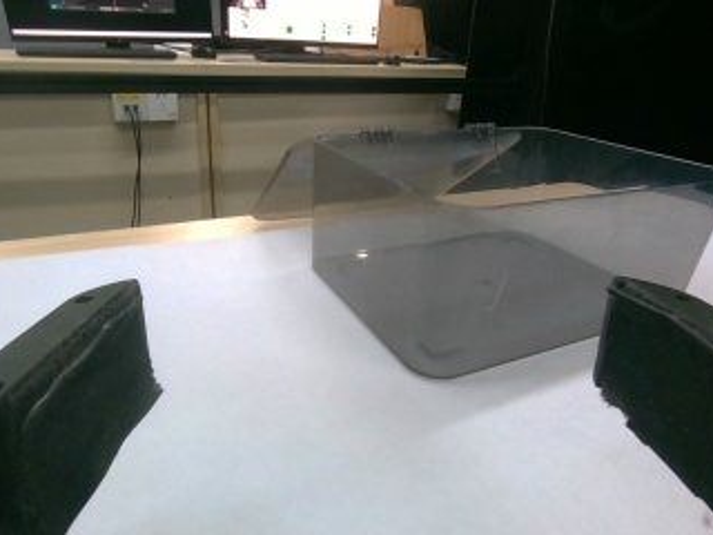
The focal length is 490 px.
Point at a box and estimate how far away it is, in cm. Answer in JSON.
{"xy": [506, 253], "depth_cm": 23.6}
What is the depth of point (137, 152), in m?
1.36
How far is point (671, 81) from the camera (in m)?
1.21
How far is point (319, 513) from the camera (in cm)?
18.5
